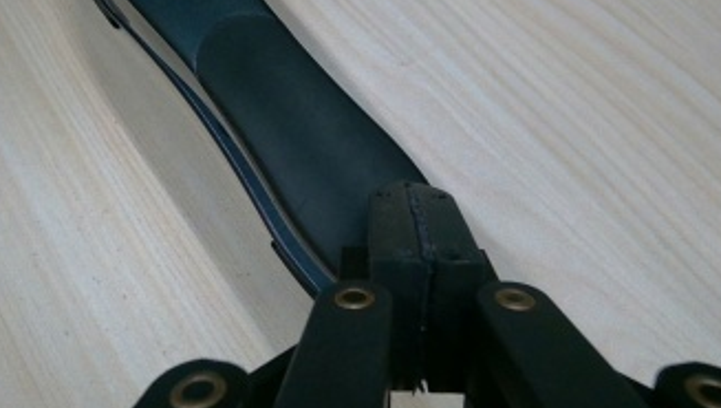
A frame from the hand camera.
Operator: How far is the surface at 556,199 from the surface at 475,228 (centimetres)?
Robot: 3.6 centimetres
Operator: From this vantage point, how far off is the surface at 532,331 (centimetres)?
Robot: 6.5 centimetres
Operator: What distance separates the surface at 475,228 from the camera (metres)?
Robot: 0.190 metres
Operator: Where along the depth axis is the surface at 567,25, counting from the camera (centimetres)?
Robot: 21.8 centimetres
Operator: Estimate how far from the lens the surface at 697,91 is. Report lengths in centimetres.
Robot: 20.6 centimetres
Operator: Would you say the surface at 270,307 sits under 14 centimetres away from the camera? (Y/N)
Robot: N
